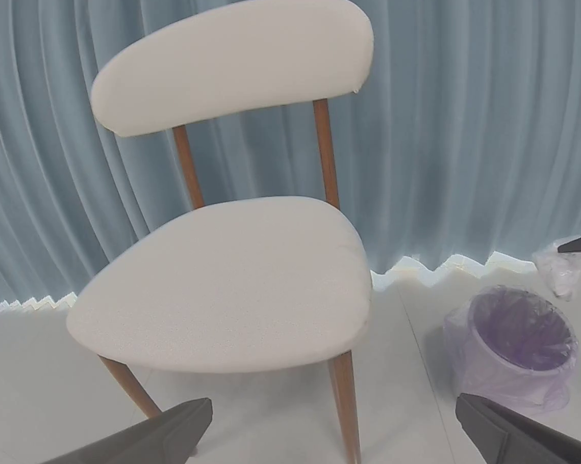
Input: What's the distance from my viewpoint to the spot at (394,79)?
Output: I'd say 0.593 meters.
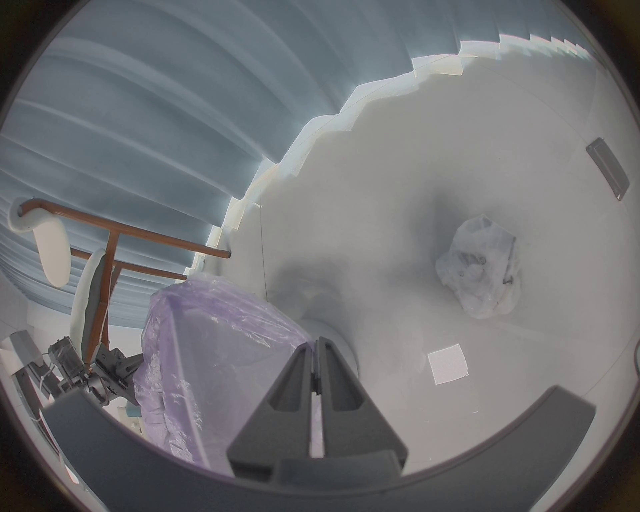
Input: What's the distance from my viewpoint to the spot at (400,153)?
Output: I'd say 0.289 meters.
